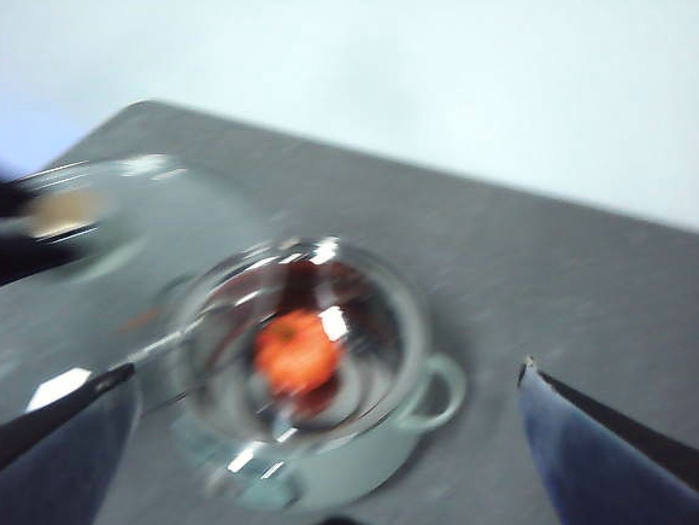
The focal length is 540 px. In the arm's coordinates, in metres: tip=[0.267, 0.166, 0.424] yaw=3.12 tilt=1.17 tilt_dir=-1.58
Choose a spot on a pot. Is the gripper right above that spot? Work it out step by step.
Pot: pixel (318, 449)
Going straight down, the gripper lands: below the image
Offset right in the image ≈ -0.014 m
Offset up in the image ≈ 0.124 m
Image right, in the arm's axes = (cos(yaw), sin(yaw)) = (cos(3.12), sin(3.12)) = (-1.000, 0.022)
Image up, in the arm's axes = (-sin(yaw), cos(yaw)) = (-0.022, -1.000)
Move = offset right × image right + offset up × image up = -0.014 × (-1.000, 0.022) + 0.124 × (-0.022, -1.000) = (0.011, -0.124) m
Target = tip + move = (0.267, 0.166) + (0.011, -0.124) = (0.278, 0.042) m
Length of the move = √(0.011² + (-0.124)²) = 0.124 m
Lined up (within 0.02 m)? 0.124 ≥ 0.02, so no
